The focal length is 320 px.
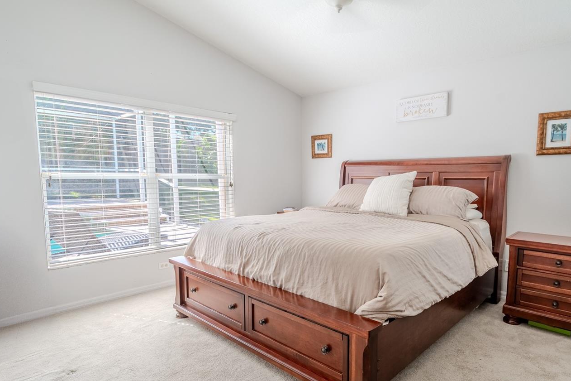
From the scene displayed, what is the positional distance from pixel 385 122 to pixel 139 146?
2.64 m

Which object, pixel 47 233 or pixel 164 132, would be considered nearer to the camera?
pixel 47 233

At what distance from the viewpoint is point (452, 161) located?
3069mm

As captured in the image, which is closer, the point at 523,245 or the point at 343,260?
the point at 343,260

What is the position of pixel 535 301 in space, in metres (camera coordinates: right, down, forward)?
(1.85, 0.82, 2.21)

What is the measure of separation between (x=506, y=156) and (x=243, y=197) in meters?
2.84

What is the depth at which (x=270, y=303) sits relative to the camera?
187 cm

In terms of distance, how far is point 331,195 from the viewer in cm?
435

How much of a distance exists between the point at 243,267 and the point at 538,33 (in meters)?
2.90

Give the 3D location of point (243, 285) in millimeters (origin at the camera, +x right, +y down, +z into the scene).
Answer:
(-255, 589, 2015)

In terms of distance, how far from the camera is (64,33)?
289cm

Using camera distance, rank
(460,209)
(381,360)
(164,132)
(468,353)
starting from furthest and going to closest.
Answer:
(164,132) → (460,209) → (468,353) → (381,360)

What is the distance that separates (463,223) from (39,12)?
3.70 meters

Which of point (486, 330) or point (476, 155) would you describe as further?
point (476, 155)

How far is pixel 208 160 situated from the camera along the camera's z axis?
12.6 ft

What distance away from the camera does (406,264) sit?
62.3 inches

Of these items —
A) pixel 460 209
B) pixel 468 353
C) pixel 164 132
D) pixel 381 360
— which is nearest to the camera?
pixel 381 360

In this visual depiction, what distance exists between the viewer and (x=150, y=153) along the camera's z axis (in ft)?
11.2

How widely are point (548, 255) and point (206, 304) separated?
2.49m

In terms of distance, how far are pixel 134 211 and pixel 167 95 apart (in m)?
1.22

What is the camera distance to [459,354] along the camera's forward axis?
192cm

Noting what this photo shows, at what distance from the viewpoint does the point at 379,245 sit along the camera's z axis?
5.50 ft

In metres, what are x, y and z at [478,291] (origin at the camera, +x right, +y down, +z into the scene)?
(1.56, 0.82, 2.46)
